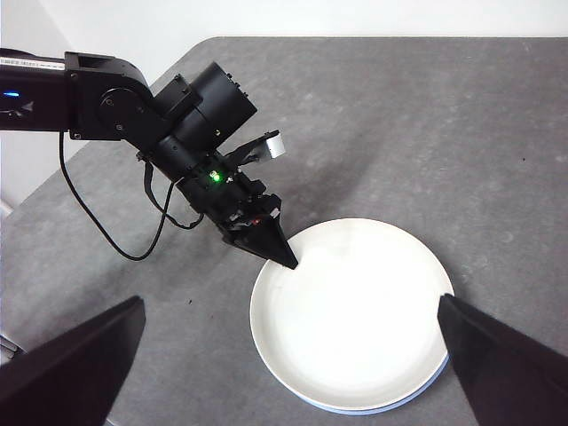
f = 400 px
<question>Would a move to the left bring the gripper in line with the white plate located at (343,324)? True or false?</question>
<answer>False.</answer>
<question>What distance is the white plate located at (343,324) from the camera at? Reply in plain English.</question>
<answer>The white plate located at (343,324) sits 42.5 cm from the camera.</answer>
